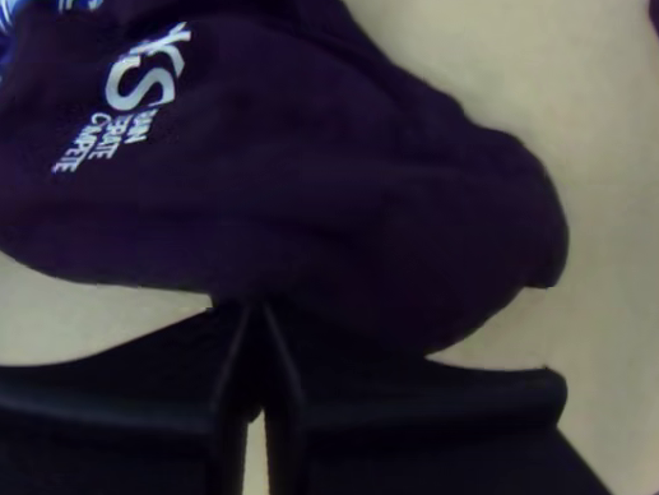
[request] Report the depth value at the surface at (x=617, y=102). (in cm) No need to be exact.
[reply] approx. 22 centimetres
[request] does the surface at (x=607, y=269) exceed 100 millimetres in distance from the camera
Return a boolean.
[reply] true
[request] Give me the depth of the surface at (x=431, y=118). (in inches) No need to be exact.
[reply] approx. 7 inches
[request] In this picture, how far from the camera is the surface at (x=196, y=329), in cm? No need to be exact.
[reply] approx. 7 centimetres
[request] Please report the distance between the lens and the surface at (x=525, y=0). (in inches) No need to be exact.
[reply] approx. 9 inches
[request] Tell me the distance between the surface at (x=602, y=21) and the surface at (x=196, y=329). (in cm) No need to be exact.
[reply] approx. 30 centimetres
